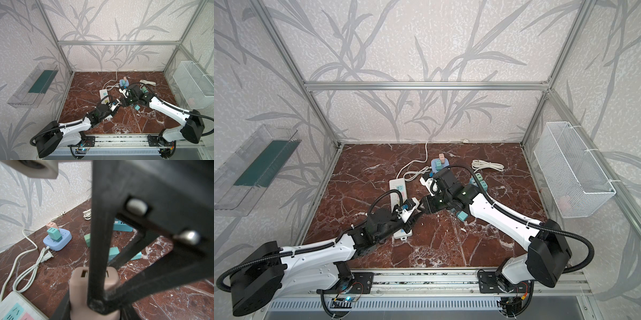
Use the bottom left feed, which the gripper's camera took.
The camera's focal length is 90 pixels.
- From end to end, how long is the teal cube at (x=53, y=233) in mm?
- 61 mm
- Give the 3D distance separating the teal cube at (x=53, y=233) and the pink cube at (x=51, y=225). (Unit: mm)
- 55 mm
- What's the distance to the teal cube at (x=53, y=233) from the camera position in mm?
- 330 mm
